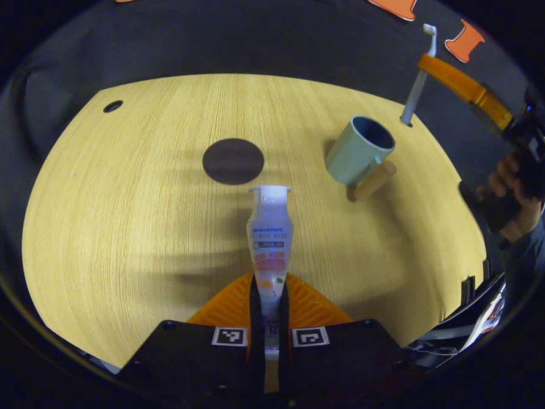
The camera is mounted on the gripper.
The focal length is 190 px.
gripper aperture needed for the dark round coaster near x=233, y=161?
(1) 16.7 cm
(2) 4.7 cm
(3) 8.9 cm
3
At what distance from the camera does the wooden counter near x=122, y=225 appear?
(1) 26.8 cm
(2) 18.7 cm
2
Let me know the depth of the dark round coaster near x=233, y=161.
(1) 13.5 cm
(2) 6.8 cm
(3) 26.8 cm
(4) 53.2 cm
3
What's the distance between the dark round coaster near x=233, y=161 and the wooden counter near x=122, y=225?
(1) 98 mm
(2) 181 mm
2
